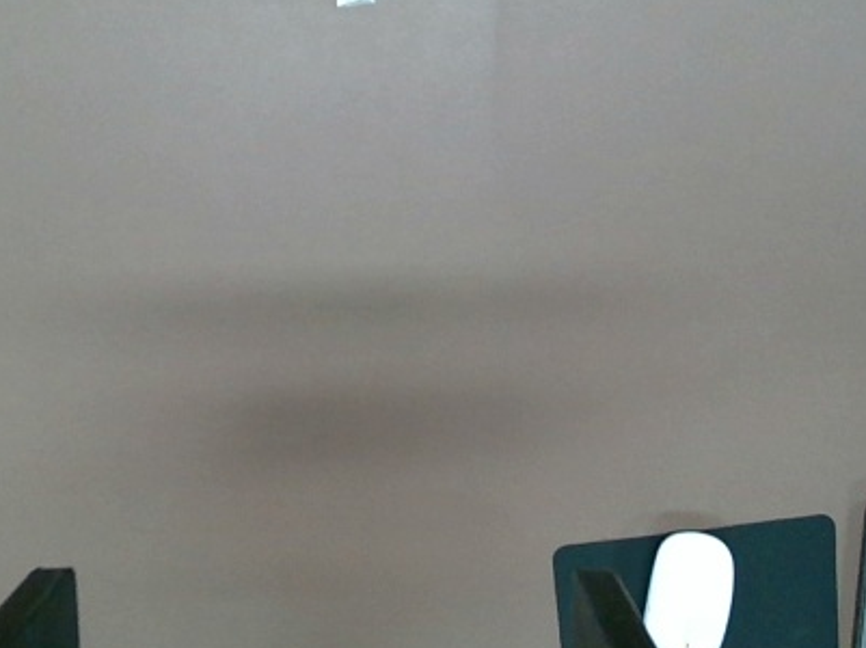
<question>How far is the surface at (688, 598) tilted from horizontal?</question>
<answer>~5°.</answer>
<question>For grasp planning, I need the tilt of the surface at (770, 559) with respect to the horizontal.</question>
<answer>~0°.</answer>
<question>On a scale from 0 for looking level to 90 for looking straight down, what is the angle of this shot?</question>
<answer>~75°.</answer>
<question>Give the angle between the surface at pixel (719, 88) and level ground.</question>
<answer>~0°.</answer>
